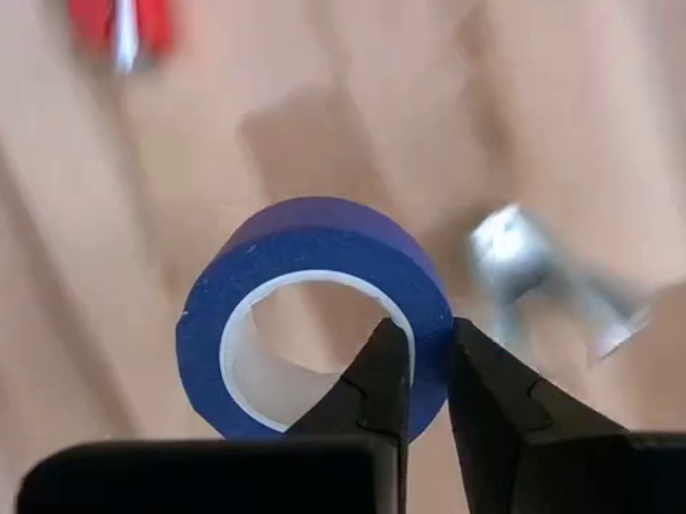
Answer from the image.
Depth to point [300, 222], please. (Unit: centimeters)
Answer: Depth: 9.7 cm.
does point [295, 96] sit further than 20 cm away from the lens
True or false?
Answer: False
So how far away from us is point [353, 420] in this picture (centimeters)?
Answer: That's 6.2 cm.
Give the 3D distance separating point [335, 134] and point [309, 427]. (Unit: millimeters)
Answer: approx 121 mm
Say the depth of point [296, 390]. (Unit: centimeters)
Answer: 12.0 cm from the camera.
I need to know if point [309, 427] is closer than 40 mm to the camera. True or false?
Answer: False
